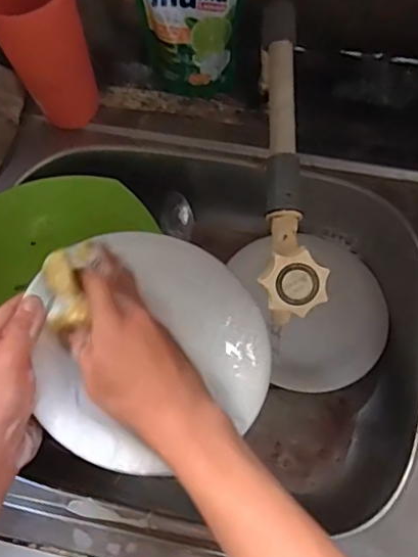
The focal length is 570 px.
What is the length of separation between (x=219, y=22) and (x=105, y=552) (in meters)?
0.52

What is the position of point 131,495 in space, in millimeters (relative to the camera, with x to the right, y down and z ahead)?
(-82, 228, 598)

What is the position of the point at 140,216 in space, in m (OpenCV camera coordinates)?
(-0.079, -0.072, 0.659)

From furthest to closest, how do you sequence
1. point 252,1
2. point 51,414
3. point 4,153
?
point 4,153 > point 252,1 > point 51,414

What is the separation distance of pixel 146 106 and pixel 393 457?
1.496ft

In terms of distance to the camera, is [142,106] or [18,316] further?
[142,106]

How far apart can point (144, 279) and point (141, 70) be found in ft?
1.11

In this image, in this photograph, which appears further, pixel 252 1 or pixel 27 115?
pixel 27 115

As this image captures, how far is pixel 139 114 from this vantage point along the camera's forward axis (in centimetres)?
65.6

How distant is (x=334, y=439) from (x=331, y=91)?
37.7 cm

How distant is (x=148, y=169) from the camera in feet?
2.14

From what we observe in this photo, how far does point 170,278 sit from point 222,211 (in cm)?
27.4

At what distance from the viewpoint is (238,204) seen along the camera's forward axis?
725mm

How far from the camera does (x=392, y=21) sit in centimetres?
60.1

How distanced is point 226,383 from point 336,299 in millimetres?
281

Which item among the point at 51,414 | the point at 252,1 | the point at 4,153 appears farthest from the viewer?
the point at 4,153

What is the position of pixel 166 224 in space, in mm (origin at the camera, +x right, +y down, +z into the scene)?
(-50, -63, 670)

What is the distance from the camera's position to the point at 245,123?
0.66 metres

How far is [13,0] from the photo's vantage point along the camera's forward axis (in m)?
0.51

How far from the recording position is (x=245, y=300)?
48.1cm

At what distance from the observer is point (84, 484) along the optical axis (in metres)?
0.60

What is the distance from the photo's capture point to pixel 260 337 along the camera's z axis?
469 mm

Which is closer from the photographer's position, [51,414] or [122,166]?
[51,414]
